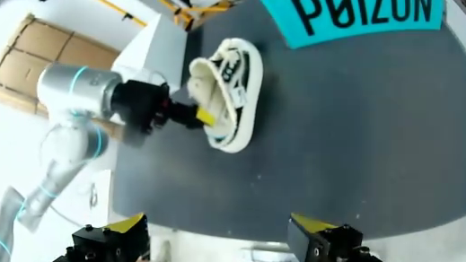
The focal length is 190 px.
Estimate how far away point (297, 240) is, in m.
0.089
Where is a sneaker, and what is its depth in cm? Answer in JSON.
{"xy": [224, 82], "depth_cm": 31.1}
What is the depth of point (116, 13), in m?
1.440
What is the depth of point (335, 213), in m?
0.233
